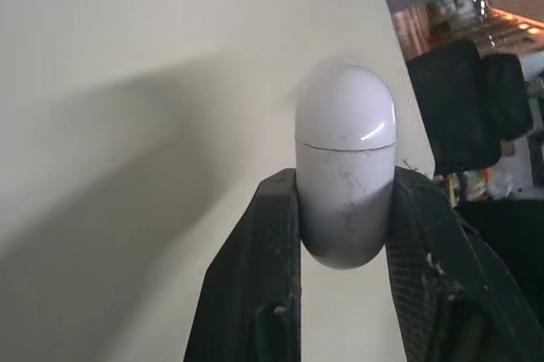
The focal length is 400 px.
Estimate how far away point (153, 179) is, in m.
0.108
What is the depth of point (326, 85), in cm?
7.8
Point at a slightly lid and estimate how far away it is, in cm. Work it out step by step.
Position in the image: (345, 105)
Endpoints: (296, 107), (394, 107)
Size in the image = 394 - 296 = 98 px
Actual size: about 2.0 cm
Distance = focal length * actual size / size in the image = 400 * 2.0 / 98 = 8.2 cm
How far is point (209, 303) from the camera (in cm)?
6.2
